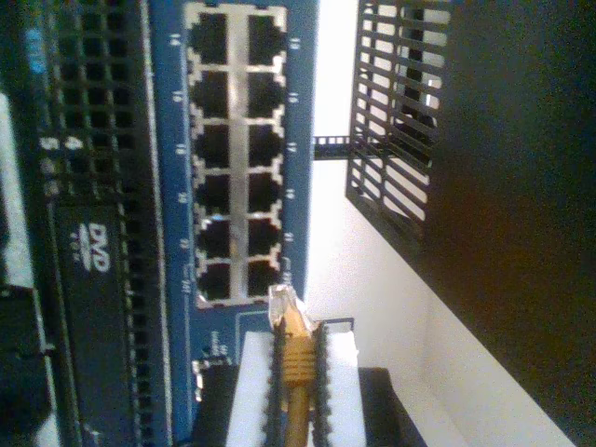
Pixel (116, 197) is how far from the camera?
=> approximately 0.143 m
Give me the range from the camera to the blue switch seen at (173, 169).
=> approximately 0.153 m
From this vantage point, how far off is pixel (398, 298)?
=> approximately 4.151 m
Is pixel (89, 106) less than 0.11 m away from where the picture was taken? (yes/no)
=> no
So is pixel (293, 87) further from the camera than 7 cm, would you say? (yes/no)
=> yes
